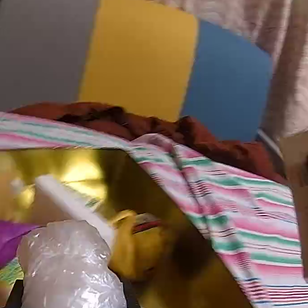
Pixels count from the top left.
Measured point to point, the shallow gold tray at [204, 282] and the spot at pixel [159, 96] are 85.8 centimeters apart.
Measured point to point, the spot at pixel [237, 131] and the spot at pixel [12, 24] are 97.0 centimeters apart.
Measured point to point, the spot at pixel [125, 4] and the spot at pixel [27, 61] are 42.6 centimeters apart.
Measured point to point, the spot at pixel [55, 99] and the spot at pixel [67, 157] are 71.6 centimeters apart.
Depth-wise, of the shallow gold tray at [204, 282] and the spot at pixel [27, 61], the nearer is the shallow gold tray at [204, 282].
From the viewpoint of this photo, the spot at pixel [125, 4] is 94.7 centimeters away.
